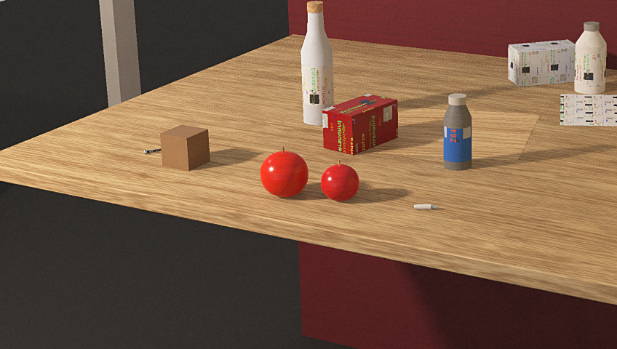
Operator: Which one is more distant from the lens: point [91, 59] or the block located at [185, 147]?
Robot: point [91, 59]
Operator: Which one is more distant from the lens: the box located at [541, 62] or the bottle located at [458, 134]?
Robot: the box
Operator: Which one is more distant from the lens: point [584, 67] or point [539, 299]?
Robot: point [539, 299]
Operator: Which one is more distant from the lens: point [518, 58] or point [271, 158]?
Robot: point [518, 58]
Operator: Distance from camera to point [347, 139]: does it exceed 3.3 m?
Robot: no
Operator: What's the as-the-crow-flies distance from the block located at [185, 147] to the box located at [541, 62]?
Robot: 0.83 m
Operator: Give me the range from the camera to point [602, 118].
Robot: 2.60 m
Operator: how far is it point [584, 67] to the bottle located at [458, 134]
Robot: 0.53 m
